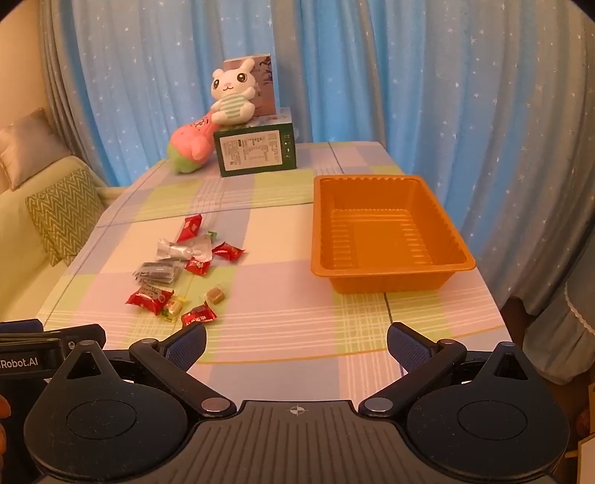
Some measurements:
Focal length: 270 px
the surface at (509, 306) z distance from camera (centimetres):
116.7
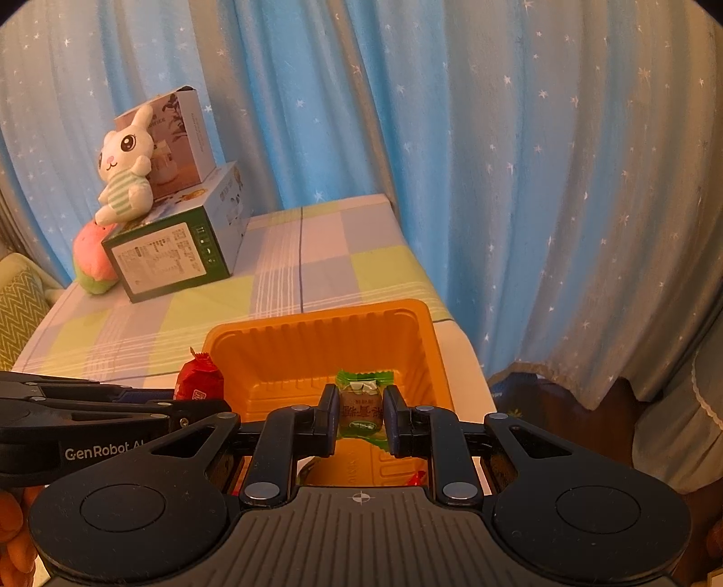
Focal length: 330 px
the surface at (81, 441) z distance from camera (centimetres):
7.4
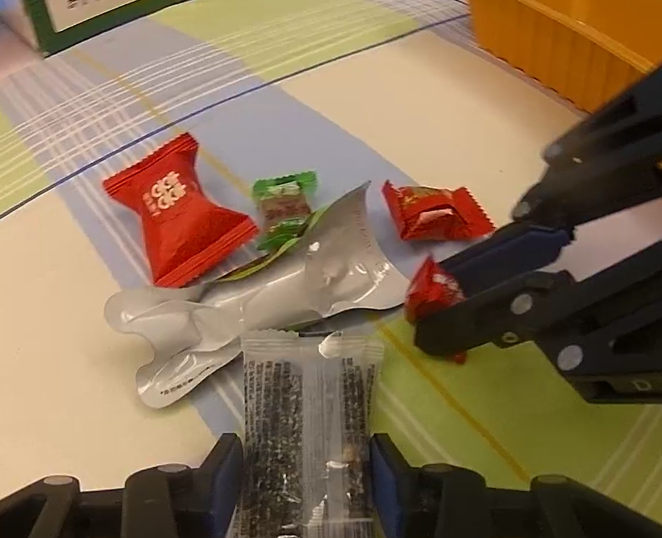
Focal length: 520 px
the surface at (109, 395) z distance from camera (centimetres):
18.0
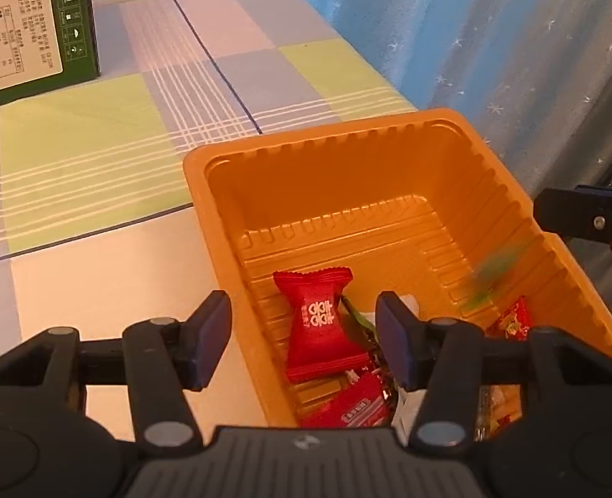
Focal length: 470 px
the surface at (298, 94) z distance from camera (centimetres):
42.8
